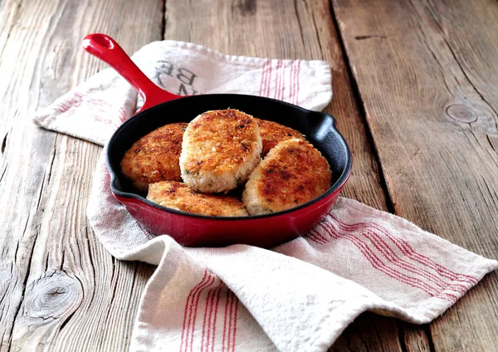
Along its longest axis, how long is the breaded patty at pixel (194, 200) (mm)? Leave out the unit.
77
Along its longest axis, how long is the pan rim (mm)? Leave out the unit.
191
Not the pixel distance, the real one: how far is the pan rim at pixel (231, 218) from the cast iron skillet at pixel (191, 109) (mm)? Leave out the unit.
185
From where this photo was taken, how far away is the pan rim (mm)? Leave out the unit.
706
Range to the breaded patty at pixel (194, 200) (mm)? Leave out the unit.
728
